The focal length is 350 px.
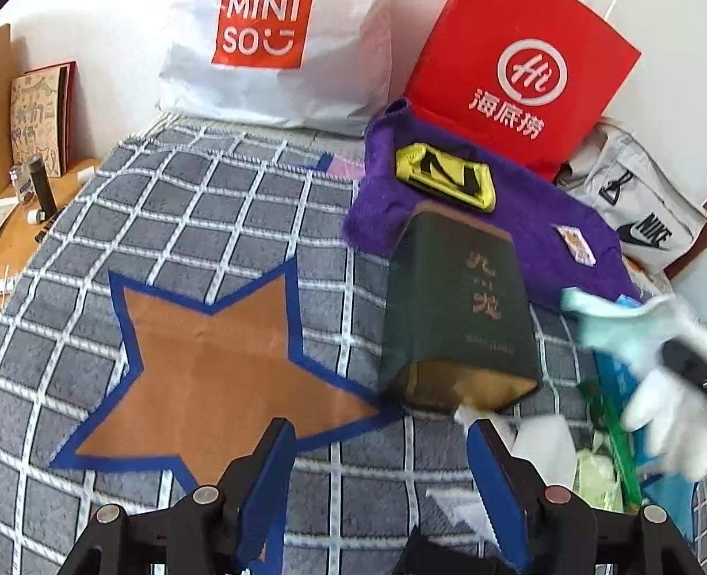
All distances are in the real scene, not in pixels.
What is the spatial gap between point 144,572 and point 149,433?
11.1 cm

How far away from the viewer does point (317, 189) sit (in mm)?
298

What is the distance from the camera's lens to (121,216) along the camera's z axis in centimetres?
22.0

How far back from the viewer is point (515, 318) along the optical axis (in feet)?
0.597

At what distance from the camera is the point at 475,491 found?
0.568ft

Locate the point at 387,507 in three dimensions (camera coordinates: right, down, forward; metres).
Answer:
(0.016, 0.113, 0.157)

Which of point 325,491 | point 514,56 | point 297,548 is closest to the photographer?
point 297,548

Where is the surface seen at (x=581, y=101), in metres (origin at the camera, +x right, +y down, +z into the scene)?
(0.265, -0.240, 0.320)

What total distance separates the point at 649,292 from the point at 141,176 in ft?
2.222

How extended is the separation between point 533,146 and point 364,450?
0.407 m

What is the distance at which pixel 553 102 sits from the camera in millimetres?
332

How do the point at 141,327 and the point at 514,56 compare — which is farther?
the point at 514,56

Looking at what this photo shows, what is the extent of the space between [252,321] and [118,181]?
17.9 centimetres

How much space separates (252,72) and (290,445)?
30.8cm

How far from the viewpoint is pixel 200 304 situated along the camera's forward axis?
0.654 feet

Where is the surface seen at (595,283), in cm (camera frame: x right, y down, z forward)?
(28.4, -1.4, 34.8)

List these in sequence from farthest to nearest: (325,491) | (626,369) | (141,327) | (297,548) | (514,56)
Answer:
(514,56), (626,369), (141,327), (325,491), (297,548)

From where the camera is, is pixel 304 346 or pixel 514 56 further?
pixel 514 56

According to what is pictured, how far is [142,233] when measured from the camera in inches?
8.60

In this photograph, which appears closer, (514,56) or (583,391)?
(583,391)

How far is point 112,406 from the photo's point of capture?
0.147 meters

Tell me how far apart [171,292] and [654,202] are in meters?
0.613

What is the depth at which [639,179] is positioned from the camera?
375mm
